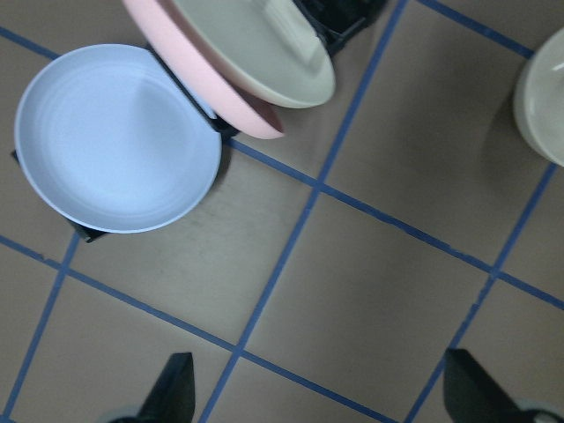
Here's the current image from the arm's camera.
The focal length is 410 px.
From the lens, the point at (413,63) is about 18.3 inches away.
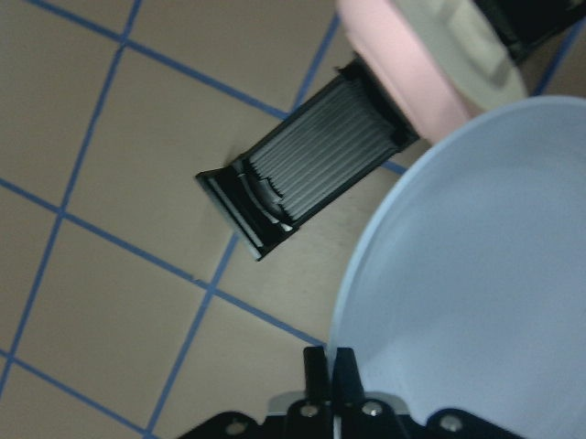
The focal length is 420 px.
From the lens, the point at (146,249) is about 22.1 inches away.
